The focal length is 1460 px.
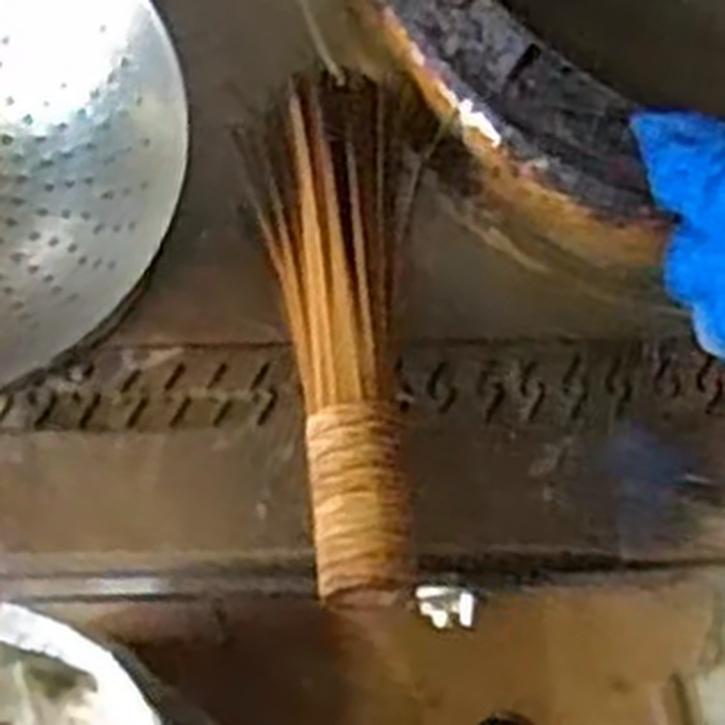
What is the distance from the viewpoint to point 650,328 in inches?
33.39

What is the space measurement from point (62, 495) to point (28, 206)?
17.1 cm

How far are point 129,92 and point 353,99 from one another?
12.7 centimetres

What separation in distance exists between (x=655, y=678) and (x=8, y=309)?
0.969 metres

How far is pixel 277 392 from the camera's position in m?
0.856

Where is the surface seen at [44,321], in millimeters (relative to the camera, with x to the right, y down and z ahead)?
(-174, -23, 793)

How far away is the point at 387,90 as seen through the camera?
83.2cm

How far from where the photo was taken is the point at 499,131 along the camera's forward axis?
0.811m

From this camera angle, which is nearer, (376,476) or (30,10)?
(376,476)

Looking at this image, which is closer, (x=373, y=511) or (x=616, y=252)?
(x=373, y=511)

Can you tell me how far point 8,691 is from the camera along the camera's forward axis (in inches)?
54.07

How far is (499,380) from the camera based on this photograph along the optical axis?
858 millimetres

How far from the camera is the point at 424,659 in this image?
4.964ft

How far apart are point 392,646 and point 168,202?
85.0 cm

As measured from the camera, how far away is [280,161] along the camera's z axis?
79.7 centimetres

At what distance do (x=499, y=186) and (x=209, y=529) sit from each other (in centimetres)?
25.7

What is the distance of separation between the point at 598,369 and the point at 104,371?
291mm

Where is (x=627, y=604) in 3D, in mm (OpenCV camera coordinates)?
(281, 256, 1555)

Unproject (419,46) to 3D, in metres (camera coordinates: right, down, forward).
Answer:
(0.032, -0.177, 0.814)

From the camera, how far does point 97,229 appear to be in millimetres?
819
